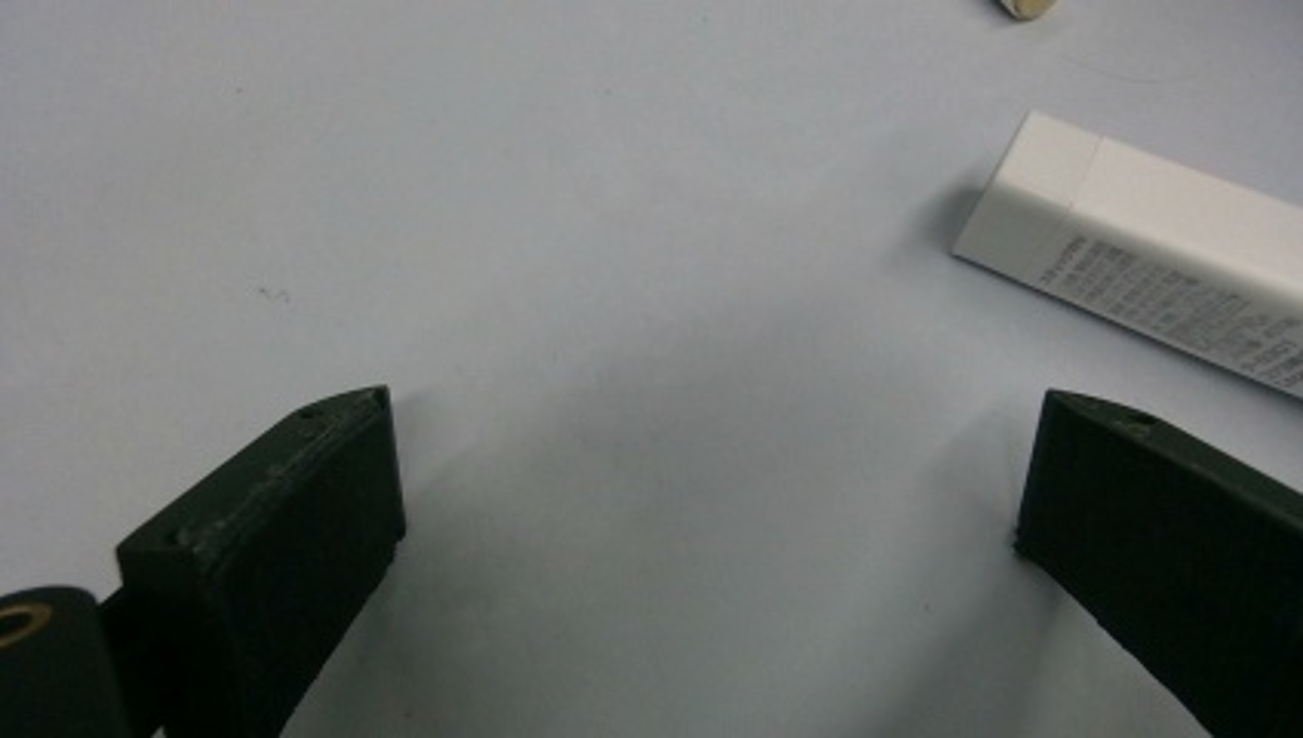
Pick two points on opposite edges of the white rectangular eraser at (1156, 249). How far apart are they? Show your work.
True size ≈ 2.5 cm
Endpoints: (1126, 323), (1189, 170)
Size in the image = sqrt((1189 - 1126)^2 + (323 - 170)^2) = 165 px
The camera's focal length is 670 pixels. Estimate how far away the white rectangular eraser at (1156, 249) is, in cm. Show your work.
Distance = focal length * true size / size in the image = 670 * 2.5 / 165 = 10.2 cm
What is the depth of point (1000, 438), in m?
0.105
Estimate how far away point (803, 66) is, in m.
0.141
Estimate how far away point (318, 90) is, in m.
0.139
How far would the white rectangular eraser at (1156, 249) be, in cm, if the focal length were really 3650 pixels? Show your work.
Distance = focal length * true size / size in the image = 3650 * 2.5 / 165 = 55.3 cm
